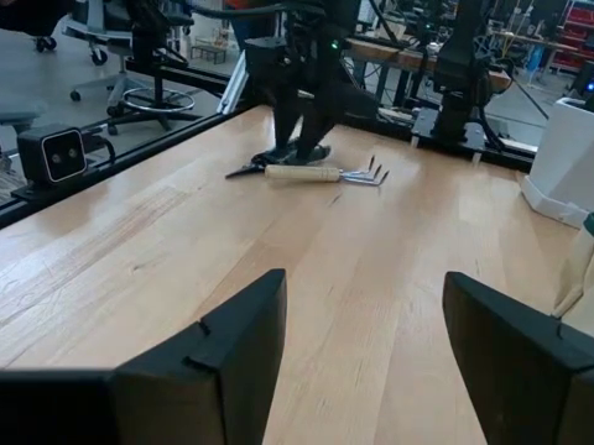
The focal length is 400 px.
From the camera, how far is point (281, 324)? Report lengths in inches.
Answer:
3.8 inches
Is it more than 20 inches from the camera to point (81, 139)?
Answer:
No
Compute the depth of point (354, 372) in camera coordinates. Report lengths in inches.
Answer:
10.4 inches
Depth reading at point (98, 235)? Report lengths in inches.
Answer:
14.1 inches
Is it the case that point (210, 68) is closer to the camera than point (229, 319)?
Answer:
No
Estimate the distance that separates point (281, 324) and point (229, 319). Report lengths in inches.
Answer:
0.9 inches
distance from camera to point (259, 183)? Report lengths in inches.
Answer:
18.8 inches
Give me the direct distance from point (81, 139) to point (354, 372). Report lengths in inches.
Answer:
13.3 inches
